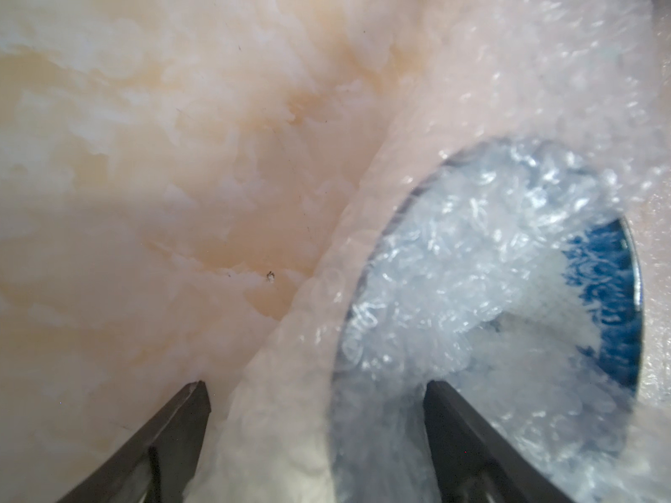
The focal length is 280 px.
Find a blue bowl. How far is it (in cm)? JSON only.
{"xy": [612, 283], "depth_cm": 9.3}
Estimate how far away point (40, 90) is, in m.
0.081
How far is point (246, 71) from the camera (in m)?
0.101
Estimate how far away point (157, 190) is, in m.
0.092
